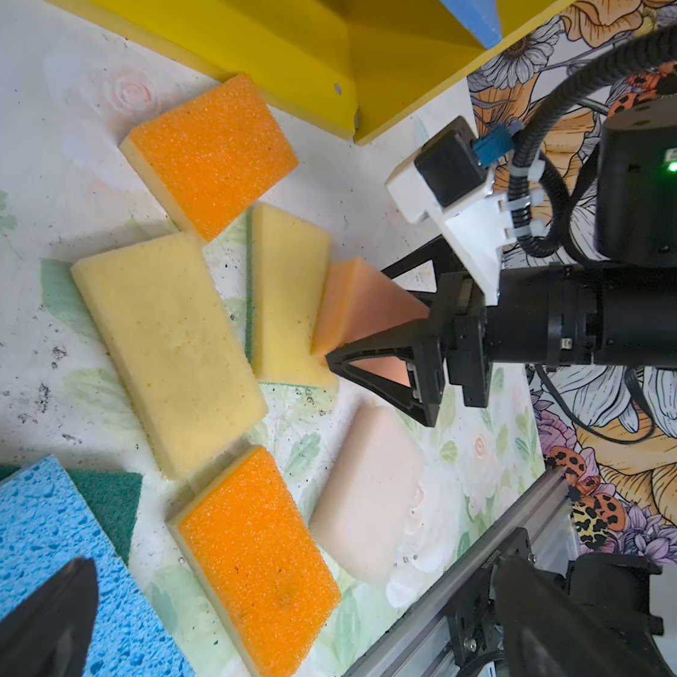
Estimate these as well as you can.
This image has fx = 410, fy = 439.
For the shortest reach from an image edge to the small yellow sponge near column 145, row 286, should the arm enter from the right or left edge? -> left
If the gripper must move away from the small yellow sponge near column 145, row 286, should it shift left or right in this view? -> right
